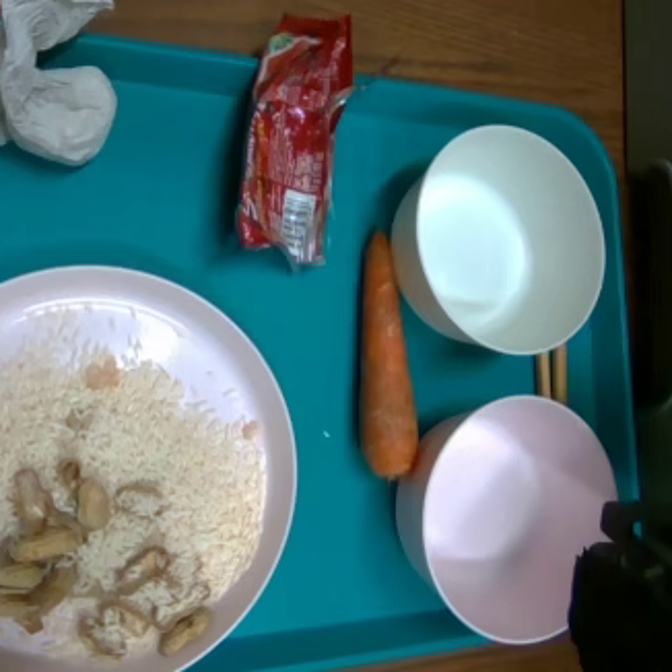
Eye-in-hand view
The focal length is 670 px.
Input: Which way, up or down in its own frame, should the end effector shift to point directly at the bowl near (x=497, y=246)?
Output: Down
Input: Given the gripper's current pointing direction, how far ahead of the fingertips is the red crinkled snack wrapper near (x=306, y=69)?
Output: Roughly 29.2 centimeters
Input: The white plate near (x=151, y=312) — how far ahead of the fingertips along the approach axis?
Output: Roughly 21.3 centimeters
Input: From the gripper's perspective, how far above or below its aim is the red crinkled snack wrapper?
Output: Up 4.3 centimeters
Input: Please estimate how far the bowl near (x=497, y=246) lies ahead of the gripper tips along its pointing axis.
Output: Roughly 29.4 centimeters
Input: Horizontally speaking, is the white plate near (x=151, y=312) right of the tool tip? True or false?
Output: False
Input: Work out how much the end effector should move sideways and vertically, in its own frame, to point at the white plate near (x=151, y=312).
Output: Left 4.8 centimeters / down 5.7 centimeters
